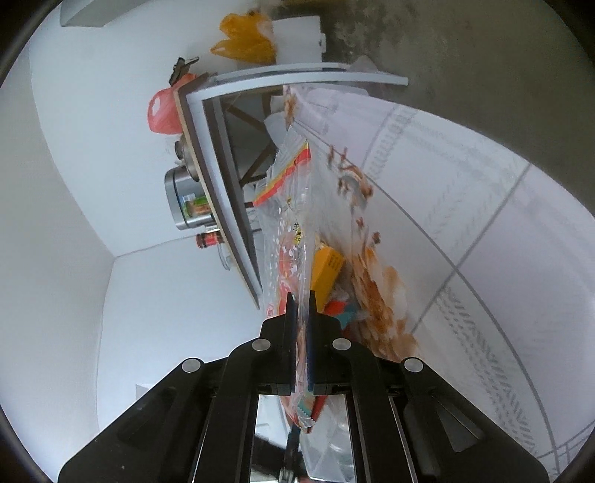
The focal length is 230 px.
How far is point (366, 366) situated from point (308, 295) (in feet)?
0.163

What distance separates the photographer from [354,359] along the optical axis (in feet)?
0.232

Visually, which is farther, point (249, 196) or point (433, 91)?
point (249, 196)

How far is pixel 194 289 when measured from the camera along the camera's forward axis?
1961 millimetres

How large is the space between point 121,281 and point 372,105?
116.32 inches

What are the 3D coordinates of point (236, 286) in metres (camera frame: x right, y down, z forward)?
(-0.609, 0.370, 1.979)

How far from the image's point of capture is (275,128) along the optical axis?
3.703 feet

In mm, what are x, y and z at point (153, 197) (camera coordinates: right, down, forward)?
(-1508, -482, 1899)

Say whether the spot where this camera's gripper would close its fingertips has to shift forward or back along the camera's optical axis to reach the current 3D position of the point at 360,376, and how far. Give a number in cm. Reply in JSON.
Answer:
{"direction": "back", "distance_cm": 6.7}

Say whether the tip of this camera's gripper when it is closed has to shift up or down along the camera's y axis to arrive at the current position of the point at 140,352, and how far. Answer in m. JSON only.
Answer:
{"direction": "down", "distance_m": 0.943}

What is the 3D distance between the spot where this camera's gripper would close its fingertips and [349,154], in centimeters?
10.2

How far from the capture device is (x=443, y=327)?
70 mm

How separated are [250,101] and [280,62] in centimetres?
46.4

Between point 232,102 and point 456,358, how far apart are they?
1.686 meters

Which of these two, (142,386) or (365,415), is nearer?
(365,415)

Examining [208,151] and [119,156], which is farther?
[119,156]

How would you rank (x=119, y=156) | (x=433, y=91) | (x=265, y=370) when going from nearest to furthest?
(x=265, y=370) → (x=433, y=91) → (x=119, y=156)

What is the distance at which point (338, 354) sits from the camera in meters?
0.074

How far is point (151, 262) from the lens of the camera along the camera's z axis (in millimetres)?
2188

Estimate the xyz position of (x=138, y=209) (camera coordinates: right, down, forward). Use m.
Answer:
(-1.740, -0.380, 1.922)

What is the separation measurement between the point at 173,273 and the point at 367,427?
2468 millimetres

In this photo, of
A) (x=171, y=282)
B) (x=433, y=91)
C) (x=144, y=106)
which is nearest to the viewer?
(x=433, y=91)

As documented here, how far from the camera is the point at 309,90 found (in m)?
0.220

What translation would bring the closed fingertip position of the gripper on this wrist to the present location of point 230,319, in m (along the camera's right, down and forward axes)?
(-0.618, 0.582, 1.650)

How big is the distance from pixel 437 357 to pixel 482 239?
0.170 feet

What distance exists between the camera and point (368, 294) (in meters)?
0.148

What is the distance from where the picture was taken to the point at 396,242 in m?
0.100
